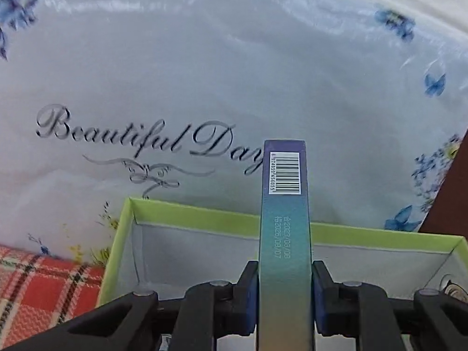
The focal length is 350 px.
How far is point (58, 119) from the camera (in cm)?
19.9
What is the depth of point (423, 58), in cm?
21.6
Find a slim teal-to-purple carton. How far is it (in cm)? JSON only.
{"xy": [284, 318], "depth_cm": 11.3}
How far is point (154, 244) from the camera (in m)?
0.235
